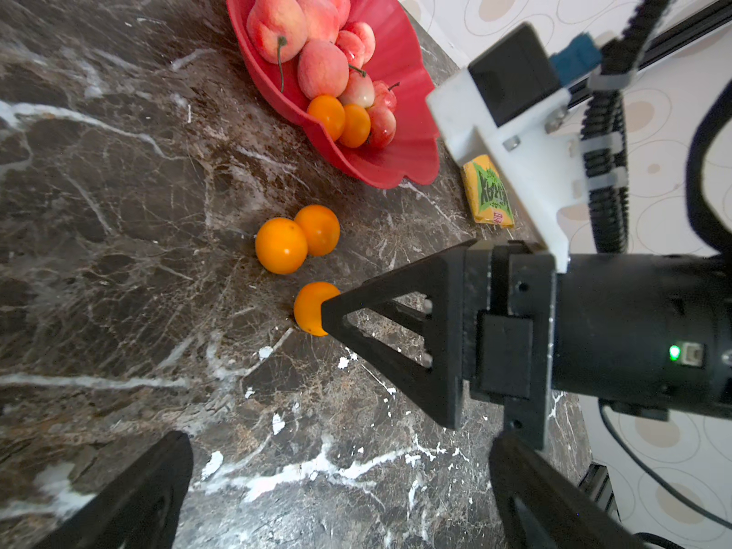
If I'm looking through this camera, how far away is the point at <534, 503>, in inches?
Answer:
3.1 in.
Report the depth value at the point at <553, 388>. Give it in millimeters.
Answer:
133 mm.
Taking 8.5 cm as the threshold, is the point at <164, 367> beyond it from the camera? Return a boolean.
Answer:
True
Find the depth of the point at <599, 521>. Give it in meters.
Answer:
0.067 m.
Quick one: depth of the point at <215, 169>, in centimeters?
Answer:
18.6 cm.
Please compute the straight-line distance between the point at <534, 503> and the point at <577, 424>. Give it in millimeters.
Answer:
660 mm.
